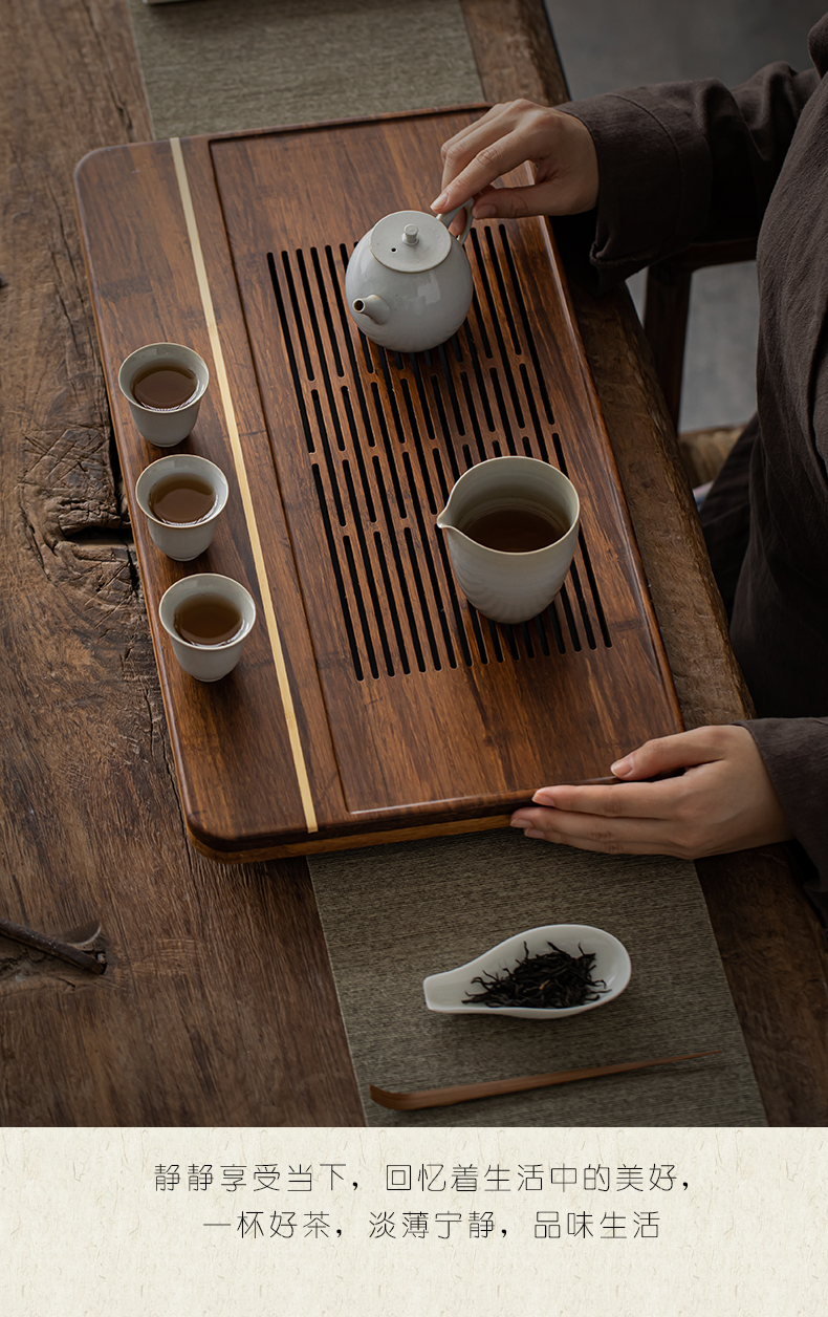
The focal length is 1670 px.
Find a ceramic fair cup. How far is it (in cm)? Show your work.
Location: (497, 566)
Endpoints: (505, 622), (514, 457)
Span in the image = √((514 − 505)² + (622 − 457)²) = 165 px
Real span ≈ 9.8 cm
Distance = focal length × real span ÷ span in the image = 1670 × 9.8 ÷ 165 = 99.2 cm
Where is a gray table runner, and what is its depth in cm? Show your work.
Location: (493, 906)
Endpoints: (323, 922), (745, 1053)
Span in the image = √((745 − 323)² + (1053 − 922)²) = 442 px
Real span ≈ 25.8 cm
Distance = focal length × real span ÷ span in the image = 1670 × 25.8 ÷ 442 = 97.5 cm
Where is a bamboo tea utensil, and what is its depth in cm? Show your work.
Location: (510, 1084)
Endpoints: (374, 1100), (719, 1053)
Span in the image = √((719 − 374)² + (1100 − 1053)²) = 348 px
Real span ≈ 19.6 cm
Distance = focal length × real span ÷ span in the image = 1670 × 19.6 ÷ 348 = 94.1 cm
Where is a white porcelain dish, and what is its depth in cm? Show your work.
Location: (536, 945)
Endpoints: (426, 992), (626, 950)
Span in the image = √((626 − 426)² + (992 − 950)²) = 204 px
Real span ≈ 11.8 cm
Distance = focal length × real span ÷ span in the image = 1670 × 11.8 ÷ 204 = 96.6 cm
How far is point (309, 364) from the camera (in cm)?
110.7
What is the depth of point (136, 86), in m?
1.255
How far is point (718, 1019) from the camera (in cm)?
96.5
